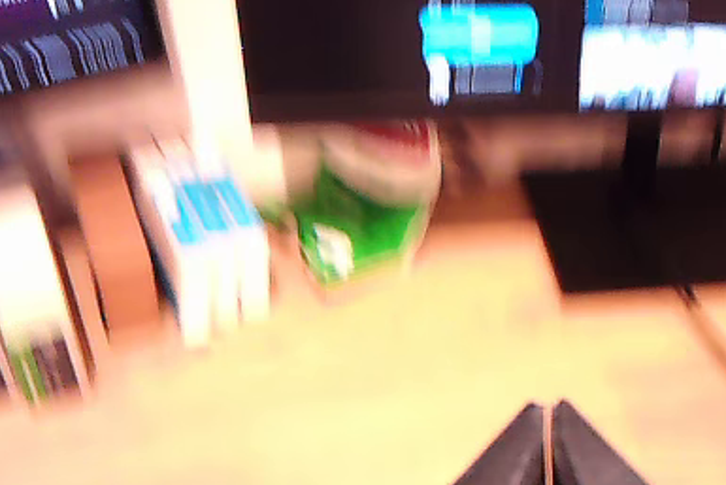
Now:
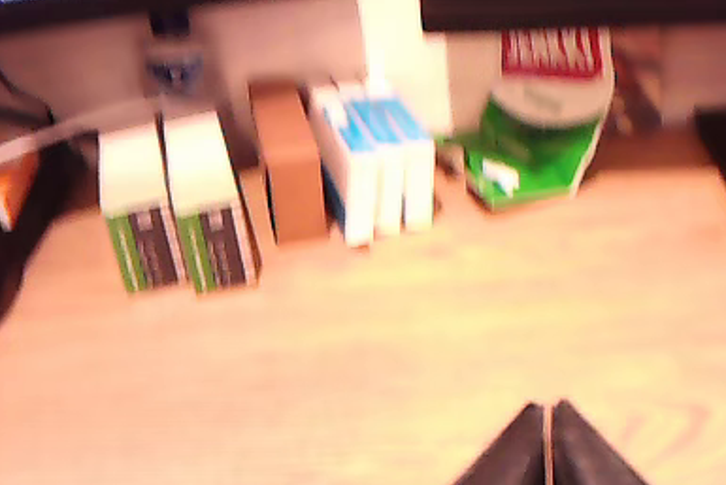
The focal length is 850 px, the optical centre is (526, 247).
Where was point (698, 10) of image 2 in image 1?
[516, 116]
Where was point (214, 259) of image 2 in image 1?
[44, 373]
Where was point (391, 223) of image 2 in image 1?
[227, 318]
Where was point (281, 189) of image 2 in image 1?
[110, 284]
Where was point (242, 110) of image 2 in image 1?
[59, 170]
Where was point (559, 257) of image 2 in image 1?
[391, 344]
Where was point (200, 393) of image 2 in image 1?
out of view
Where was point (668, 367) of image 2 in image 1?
hidden
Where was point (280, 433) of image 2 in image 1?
out of view
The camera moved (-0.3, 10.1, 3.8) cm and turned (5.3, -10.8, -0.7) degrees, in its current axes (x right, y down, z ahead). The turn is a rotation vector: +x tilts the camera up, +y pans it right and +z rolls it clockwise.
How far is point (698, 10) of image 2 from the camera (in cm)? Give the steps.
Match in image 1: (516, 116)
Lens distortion: small
With the camera's turn undone = (516, 116) rotated by (-5.3, 10.8, 0.7) degrees = (678, 195)
Disparity in y = 195 - 10 = 185 px
Pixels from centre = 195 - 247 = -52 px
Depth = (focal length * move down - pixels from centre * move ahead) / disparity = (850 * 10.1 - (-52) * 3.8) / 185 = (8585 - (-197.6)) / 185 = 8782.6 / 185 = 47.5 cm
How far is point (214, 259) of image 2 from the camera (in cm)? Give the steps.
Match in image 1: (44, 373)
Lens distortion: small
With the camera's turn undone = (44, 373) rotated by (-5.3, 10.8, 0.7) degrees = (230, 436)
Disparity in y = 436 - 259 = 177 px
Pixels from centre = 436 - 247 = 189 px
Depth = (focal length * move down - pixels from centre * move ahead) / disparity = (850 * 10.1 - 189 * 3.8) / 177 = (8585 - 718.2) / 177 = 7866.8 / 177 = 44.4 cm
